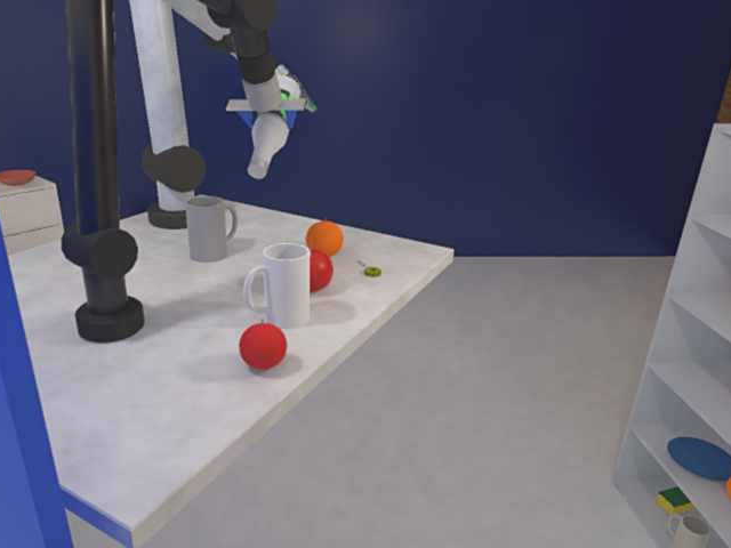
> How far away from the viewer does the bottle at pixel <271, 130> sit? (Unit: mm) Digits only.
934
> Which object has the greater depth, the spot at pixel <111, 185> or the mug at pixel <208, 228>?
mug at pixel <208, 228>
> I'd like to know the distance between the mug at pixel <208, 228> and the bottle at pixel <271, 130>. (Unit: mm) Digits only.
228
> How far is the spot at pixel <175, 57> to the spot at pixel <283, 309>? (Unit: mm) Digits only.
629
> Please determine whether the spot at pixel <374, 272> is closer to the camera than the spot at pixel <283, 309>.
No.
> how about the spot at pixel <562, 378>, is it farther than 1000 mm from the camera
Yes.
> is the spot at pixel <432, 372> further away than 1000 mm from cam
Yes.
